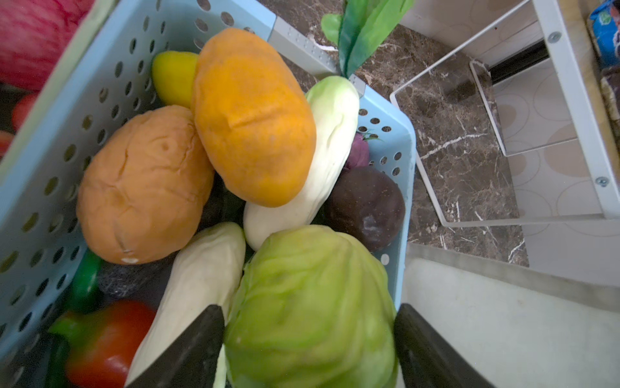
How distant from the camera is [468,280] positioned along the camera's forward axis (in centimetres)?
18.1

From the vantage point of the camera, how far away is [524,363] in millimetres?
133

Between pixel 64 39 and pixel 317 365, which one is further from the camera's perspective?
pixel 64 39

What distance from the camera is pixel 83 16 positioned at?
115mm

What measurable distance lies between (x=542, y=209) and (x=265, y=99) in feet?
2.246

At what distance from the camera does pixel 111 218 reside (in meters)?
0.090

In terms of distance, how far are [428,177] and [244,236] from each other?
303mm

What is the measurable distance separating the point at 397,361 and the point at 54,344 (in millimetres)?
176

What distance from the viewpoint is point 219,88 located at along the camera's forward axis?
0.292 feet

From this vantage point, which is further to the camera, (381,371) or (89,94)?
(89,94)

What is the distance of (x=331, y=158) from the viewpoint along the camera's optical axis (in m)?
0.145

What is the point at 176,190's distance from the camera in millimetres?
101

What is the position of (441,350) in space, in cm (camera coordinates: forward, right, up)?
(6.6, 4.1, -4.5)

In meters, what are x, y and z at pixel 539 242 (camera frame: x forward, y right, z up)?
(0.498, 0.535, -0.103)

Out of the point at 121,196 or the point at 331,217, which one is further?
the point at 331,217

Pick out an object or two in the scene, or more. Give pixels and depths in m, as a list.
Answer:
- orange fruit (251, 114): 0.088 m
- round green cabbage (308, 286): 0.081 m
- tan potato (141, 181): 0.094 m

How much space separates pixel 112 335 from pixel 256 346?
10.4 cm

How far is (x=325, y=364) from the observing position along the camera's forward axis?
0.069m
